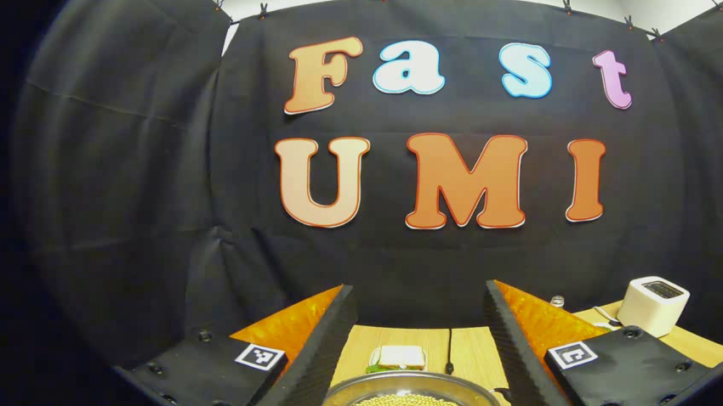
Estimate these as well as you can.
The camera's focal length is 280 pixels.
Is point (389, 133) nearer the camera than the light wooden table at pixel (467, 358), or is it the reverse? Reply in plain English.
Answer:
From the camera's viewpoint, the closer of point (389, 133) and the light wooden table at pixel (467, 358) is the light wooden table at pixel (467, 358).
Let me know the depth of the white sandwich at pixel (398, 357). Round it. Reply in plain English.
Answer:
The white sandwich at pixel (398, 357) sits 57 cm from the camera.
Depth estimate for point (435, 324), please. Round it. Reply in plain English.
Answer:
Relative to the camera, point (435, 324) sits at a depth of 81 cm.
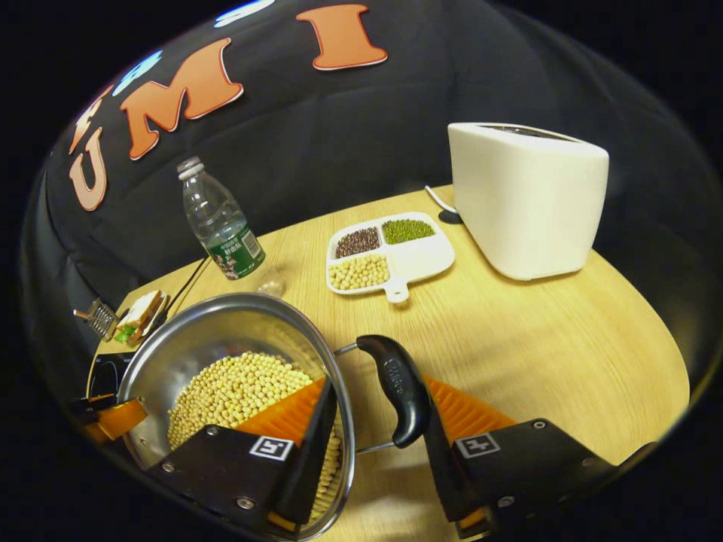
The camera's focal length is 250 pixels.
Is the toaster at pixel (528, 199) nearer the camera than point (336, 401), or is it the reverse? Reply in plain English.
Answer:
From the camera's viewpoint, the closer of the toaster at pixel (528, 199) and point (336, 401) is point (336, 401).
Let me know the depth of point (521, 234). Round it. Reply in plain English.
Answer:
Point (521, 234) sits 17 cm from the camera.
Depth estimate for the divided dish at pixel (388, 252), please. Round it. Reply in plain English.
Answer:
Relative to the camera, the divided dish at pixel (388, 252) sits at a depth of 30 cm.
